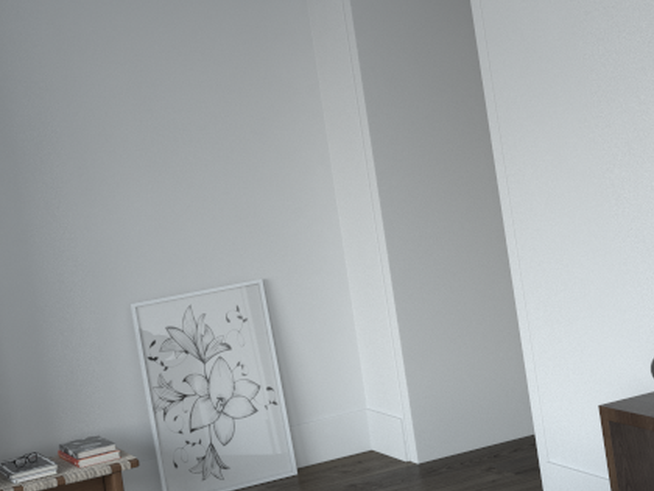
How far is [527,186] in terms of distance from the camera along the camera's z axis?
515cm

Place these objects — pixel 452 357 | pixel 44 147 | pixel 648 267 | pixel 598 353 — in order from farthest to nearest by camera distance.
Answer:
pixel 452 357 > pixel 44 147 > pixel 598 353 > pixel 648 267

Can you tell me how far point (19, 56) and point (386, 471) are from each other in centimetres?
242

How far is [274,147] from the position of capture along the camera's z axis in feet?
20.9

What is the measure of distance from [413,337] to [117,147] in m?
1.56

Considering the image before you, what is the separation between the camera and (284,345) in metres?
6.43

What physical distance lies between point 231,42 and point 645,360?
2488 millimetres

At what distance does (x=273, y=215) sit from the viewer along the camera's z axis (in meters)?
6.39

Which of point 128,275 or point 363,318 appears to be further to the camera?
point 363,318

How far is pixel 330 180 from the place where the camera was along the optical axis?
6.52 metres

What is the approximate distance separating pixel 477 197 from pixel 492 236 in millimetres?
194

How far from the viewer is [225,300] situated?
20.5 ft

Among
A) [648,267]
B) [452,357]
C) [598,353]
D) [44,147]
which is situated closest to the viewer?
[648,267]

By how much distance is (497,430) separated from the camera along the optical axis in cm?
647

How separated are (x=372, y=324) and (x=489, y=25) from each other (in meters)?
1.77

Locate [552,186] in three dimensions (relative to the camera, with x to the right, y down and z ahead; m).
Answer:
(0.79, -0.21, 5.02)

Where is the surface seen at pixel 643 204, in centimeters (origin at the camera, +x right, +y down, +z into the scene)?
(101, -14, 460)

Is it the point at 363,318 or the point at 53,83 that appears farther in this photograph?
the point at 363,318

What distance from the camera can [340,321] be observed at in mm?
6556

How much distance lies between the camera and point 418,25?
625cm

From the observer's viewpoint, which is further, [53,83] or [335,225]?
[335,225]

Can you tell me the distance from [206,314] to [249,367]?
0.31 metres

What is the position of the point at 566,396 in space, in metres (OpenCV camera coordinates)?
(0.85, 0.54, 5.18)
